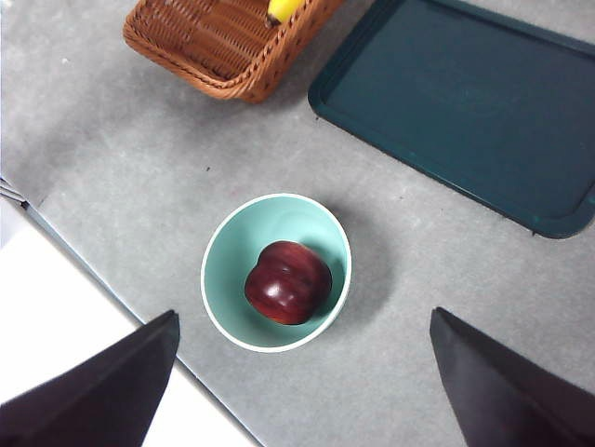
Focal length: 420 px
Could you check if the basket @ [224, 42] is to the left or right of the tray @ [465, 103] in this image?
Left.
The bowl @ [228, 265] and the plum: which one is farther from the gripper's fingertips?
The bowl.
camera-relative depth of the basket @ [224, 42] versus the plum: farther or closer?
Farther.
